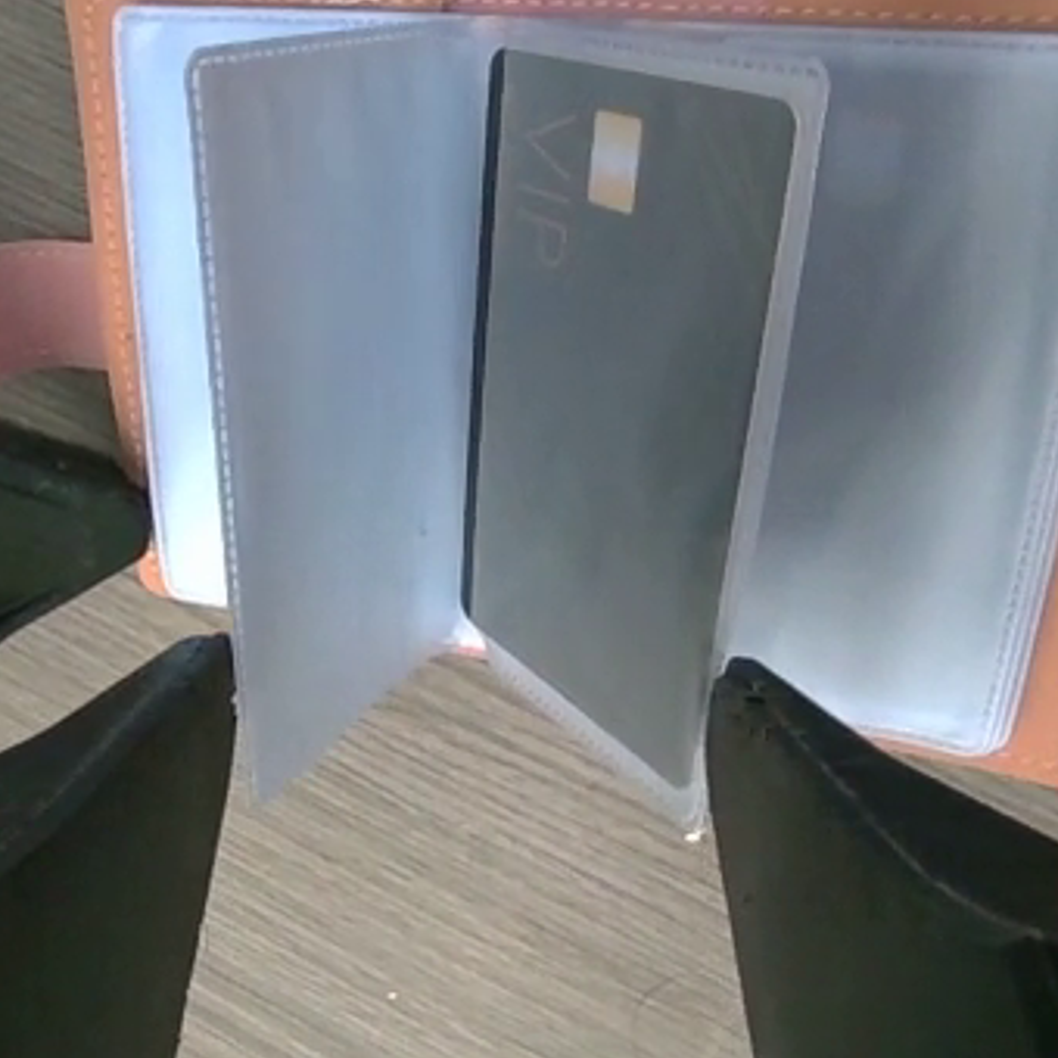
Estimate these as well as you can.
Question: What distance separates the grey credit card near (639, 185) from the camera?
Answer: around 14.0 cm

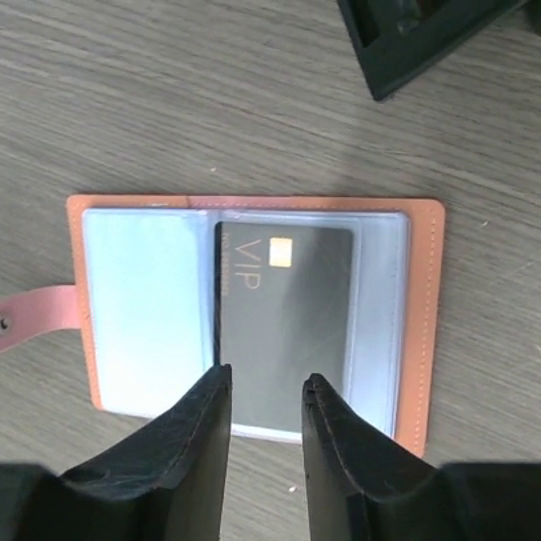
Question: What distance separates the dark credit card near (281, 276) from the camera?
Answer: around 20.4 cm

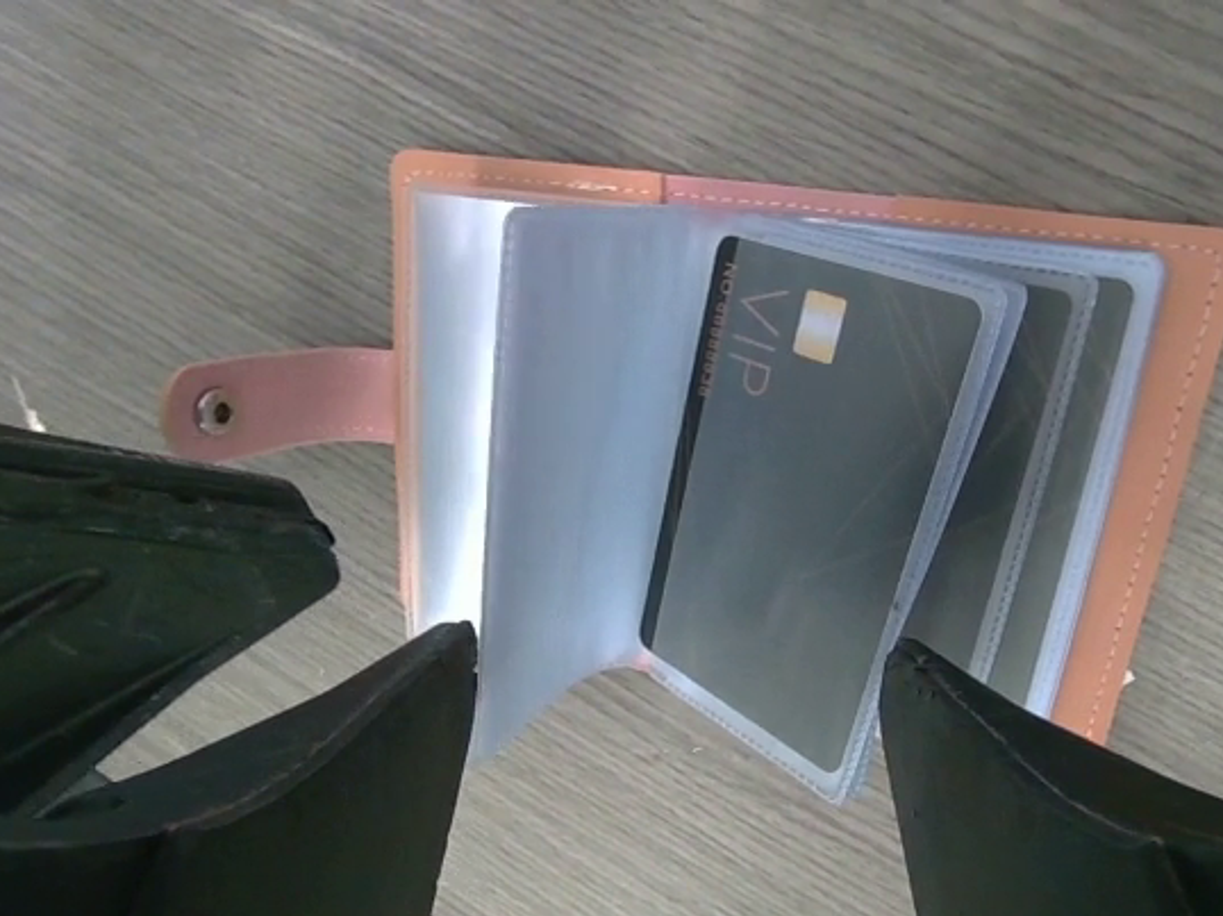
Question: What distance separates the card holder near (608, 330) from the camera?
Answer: around 14.8 cm

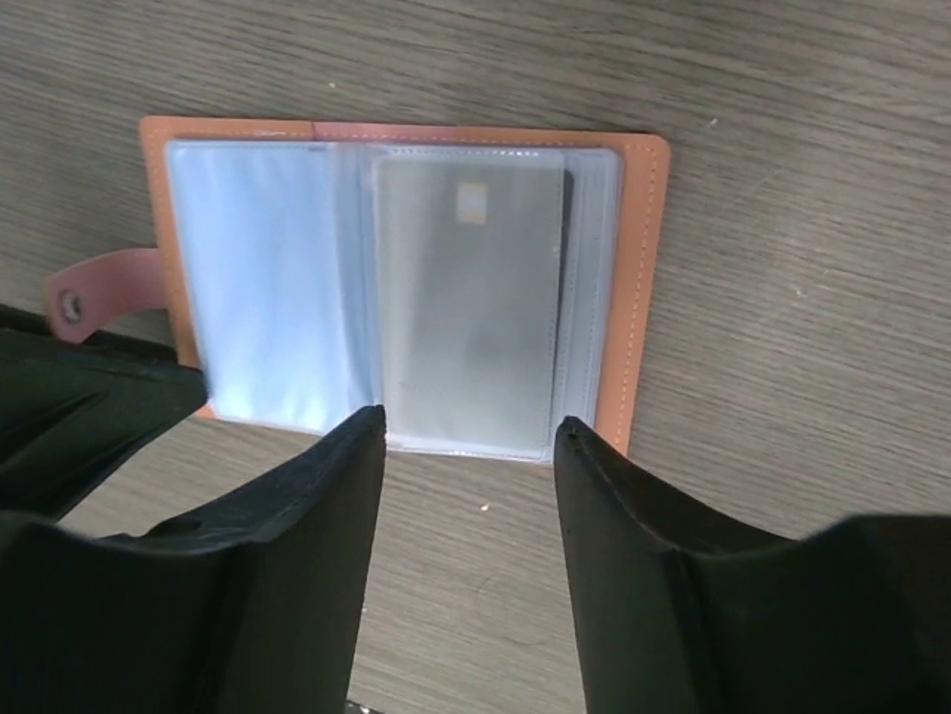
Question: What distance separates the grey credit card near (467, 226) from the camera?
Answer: around 16.5 cm

